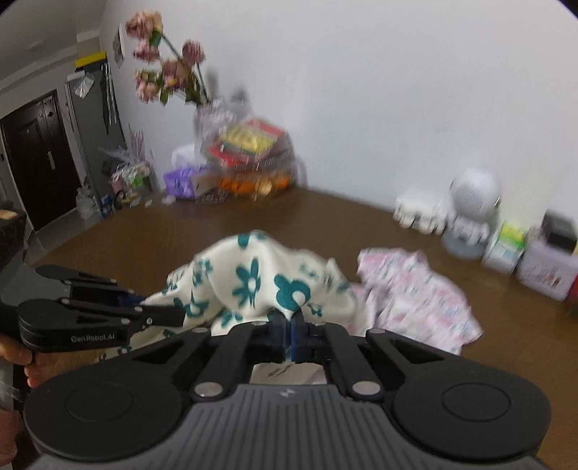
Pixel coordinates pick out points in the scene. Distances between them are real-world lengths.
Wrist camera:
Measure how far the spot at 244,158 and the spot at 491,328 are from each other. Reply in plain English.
The distance of the spot at 244,158 from the spot at 491,328 is about 22.5 inches.

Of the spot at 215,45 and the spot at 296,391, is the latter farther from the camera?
no

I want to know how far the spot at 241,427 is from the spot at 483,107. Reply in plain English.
Taking depth into account, the spot at 241,427 and the spot at 483,107 are 18.2 inches apart.

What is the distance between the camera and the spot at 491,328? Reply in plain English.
The depth of the spot at 491,328 is 9.6 inches.

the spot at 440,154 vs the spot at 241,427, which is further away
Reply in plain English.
Of the spot at 440,154 and the spot at 241,427, the one sitting further away is the spot at 440,154.

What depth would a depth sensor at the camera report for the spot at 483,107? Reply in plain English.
Relative to the camera, the spot at 483,107 sits at a depth of 11.4 inches.

